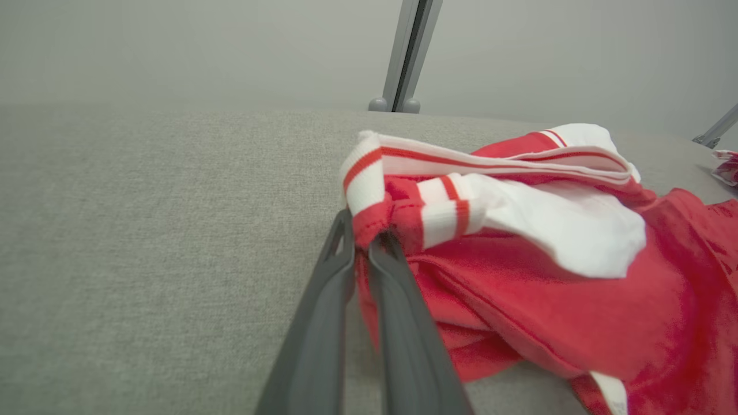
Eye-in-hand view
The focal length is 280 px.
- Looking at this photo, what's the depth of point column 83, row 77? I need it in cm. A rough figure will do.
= 45
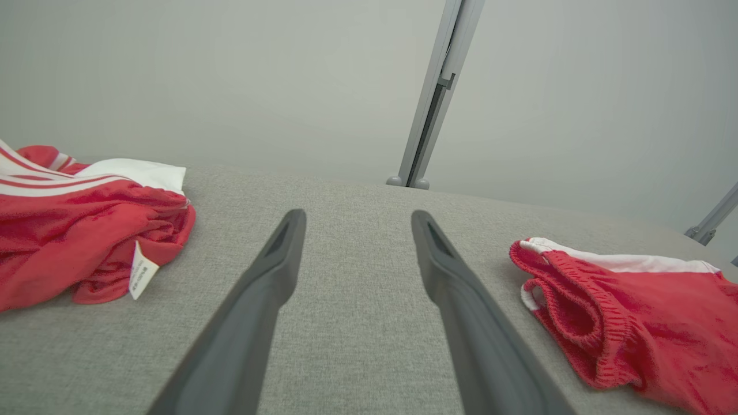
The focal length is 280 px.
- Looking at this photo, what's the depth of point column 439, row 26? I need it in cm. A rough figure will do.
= 55
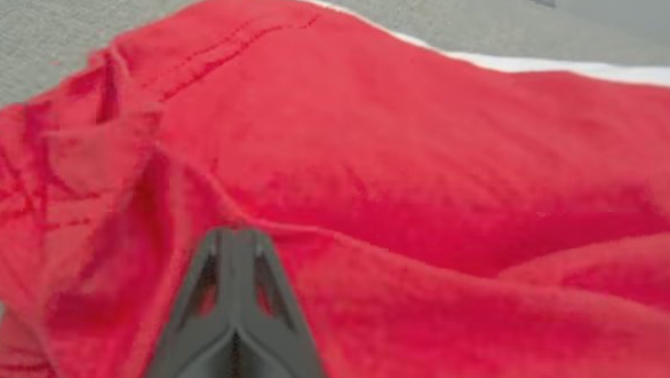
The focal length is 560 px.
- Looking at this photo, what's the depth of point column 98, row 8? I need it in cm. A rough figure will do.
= 22
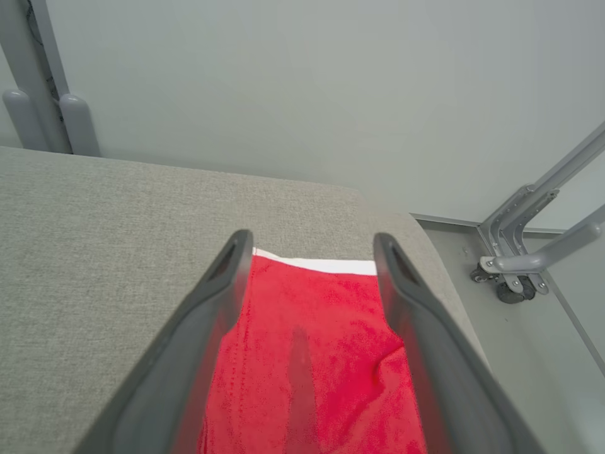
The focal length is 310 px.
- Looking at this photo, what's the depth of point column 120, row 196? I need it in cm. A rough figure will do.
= 24
